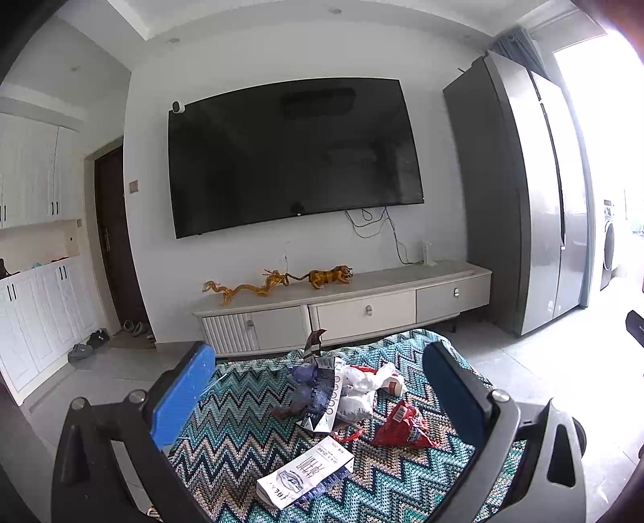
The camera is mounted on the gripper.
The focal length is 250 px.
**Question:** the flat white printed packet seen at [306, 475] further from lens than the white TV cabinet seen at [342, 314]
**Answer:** no

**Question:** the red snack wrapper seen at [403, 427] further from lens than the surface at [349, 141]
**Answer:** no

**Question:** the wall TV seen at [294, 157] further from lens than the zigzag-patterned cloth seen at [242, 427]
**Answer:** yes

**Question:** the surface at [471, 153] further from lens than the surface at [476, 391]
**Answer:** yes

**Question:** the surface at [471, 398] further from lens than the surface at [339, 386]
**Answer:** no

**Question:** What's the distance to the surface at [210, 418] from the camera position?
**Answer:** About 38.6 centimeters.

